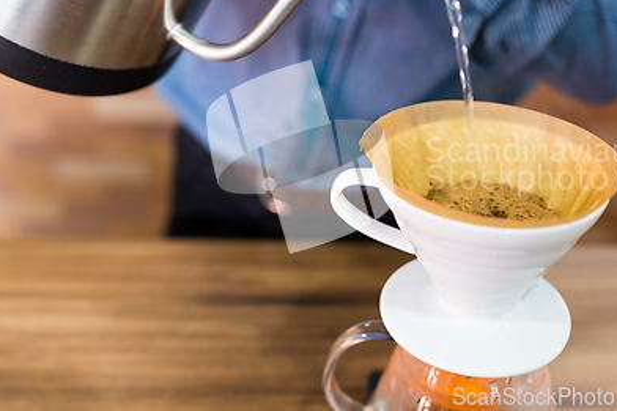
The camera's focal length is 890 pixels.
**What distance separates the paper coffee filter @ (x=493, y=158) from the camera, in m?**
It's roughly 0.430 meters from the lens.

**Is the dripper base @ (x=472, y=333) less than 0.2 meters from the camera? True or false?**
false

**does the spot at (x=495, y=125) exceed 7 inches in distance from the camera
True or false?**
true

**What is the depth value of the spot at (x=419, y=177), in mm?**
I'd estimate 421 millimeters.

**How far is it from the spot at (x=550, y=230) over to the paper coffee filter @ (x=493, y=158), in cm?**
Around 6.6 centimeters.

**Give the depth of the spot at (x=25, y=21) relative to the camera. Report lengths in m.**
0.464 meters, roughly.

